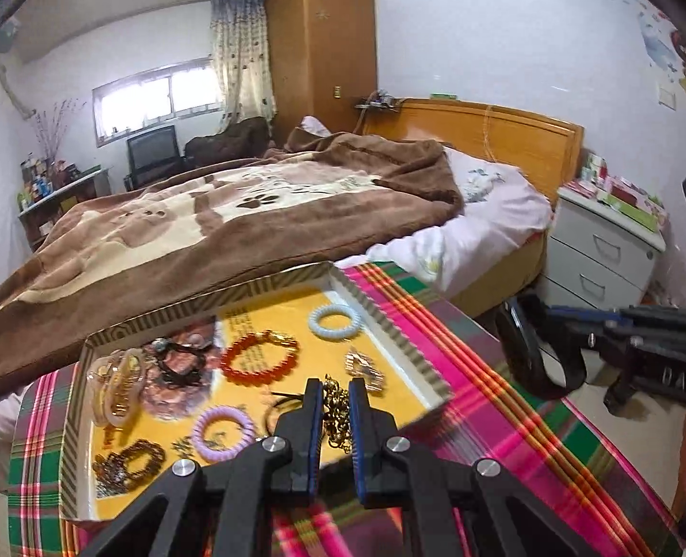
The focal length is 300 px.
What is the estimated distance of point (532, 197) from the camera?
0.873 metres

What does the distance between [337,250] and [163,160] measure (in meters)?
2.152

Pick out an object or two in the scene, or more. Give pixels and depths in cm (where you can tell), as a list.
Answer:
- striped jewelry box [389, 330]: 27.1 cm
- brown blanket [226, 215]
- gold chain [336, 418]
- purple coil tie [224, 430]
- plaid-covered table [509, 406]: 21.6 cm
- pale blue coil tie [334, 318]

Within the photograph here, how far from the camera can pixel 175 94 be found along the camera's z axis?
1.863 metres

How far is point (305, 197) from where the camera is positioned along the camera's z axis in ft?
2.930

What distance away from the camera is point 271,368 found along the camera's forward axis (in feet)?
0.827

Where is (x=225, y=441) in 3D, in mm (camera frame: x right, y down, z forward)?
(-94, 127, 193)

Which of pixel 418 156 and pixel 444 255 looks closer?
pixel 444 255

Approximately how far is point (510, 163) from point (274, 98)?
1.939 metres

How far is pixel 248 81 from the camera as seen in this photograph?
78.27 inches

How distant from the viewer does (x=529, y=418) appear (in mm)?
202

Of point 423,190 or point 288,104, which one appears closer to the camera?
point 423,190

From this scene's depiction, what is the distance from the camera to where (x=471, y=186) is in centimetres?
95.5

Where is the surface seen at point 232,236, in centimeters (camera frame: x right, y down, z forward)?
(-25.6, -10.2, 65.0)

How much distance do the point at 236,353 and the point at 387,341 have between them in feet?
0.492

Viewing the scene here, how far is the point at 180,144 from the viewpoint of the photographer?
1.996 meters

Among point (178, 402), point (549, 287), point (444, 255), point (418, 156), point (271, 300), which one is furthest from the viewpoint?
point (418, 156)

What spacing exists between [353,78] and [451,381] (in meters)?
2.142
